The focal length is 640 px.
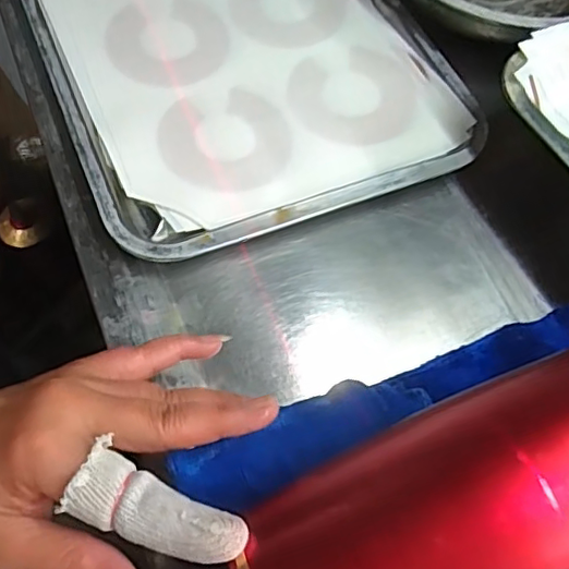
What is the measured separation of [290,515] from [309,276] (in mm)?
168

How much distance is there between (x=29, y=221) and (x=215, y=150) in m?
0.528

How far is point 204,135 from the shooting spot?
0.410m

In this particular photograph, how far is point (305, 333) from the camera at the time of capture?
37.0 centimetres

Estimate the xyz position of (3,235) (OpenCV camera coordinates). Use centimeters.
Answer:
(-38.2, -6.6, 83.0)

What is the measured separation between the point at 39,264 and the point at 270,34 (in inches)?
19.71

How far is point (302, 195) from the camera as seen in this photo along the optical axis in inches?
15.16

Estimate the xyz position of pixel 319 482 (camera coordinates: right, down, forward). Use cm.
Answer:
(1.3, 7.6, 25.2)

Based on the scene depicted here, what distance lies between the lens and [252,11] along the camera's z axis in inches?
18.24

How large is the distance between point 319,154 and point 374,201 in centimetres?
4.5

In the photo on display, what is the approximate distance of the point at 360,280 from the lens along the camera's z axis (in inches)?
15.36

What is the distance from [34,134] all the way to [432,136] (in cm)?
87.7

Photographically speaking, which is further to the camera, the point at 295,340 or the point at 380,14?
the point at 380,14

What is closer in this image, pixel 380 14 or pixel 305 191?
pixel 305 191

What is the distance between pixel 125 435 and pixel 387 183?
0.228 meters

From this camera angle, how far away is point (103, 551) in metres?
0.242

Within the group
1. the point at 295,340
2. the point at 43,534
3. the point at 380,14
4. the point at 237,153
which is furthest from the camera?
the point at 380,14

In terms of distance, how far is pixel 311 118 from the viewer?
42.5 cm

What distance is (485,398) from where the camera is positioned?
0.256 metres

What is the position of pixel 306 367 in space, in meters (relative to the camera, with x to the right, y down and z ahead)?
(0.012, 0.046, 0.362)

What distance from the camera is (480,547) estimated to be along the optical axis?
230 mm

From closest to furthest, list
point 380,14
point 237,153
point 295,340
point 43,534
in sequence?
point 43,534
point 295,340
point 237,153
point 380,14

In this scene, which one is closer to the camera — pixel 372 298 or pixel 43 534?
pixel 43 534
